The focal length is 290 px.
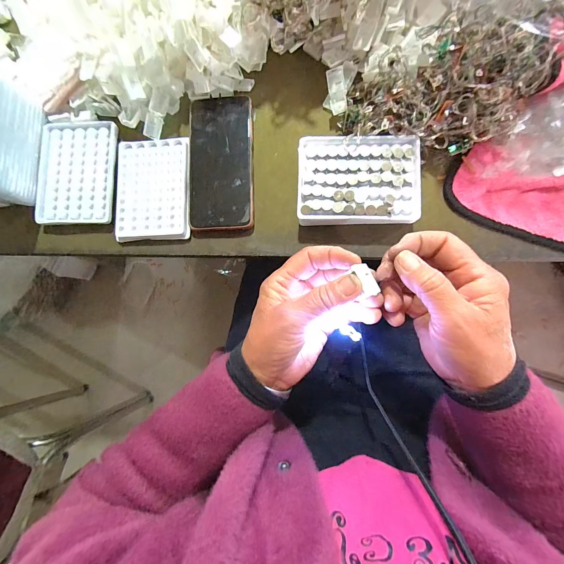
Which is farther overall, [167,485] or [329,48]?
[329,48]

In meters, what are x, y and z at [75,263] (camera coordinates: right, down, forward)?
(-0.746, -0.066, 1.048)

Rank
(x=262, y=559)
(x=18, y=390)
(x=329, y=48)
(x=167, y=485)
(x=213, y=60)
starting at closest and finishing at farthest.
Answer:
1. (x=262, y=559)
2. (x=167, y=485)
3. (x=213, y=60)
4. (x=329, y=48)
5. (x=18, y=390)

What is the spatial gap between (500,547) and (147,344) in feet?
3.755

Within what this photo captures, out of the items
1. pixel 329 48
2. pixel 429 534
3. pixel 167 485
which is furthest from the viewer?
pixel 329 48

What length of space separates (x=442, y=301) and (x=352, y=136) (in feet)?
0.690

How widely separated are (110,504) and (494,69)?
1.747 ft

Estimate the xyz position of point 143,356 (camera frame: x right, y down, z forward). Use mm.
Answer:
(-526, 281, 1100)

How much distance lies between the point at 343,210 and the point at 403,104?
0.127 metres

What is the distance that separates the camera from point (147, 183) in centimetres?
35.3

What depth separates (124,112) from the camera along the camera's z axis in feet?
1.159

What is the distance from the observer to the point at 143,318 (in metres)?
1.120

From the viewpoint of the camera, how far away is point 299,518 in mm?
199

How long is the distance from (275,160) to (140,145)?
6.61 inches

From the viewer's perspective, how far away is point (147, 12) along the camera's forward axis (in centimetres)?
30.5

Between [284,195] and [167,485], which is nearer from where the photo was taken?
[167,485]

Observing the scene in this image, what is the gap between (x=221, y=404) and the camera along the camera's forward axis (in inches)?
9.63

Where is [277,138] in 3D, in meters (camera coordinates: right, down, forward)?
(-0.006, -0.175, 0.355)

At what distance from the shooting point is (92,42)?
1.047ft

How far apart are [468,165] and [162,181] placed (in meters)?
0.356

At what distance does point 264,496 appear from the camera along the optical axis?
8.58 inches

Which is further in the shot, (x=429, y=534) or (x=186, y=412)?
(x=186, y=412)

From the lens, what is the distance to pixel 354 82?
349 mm
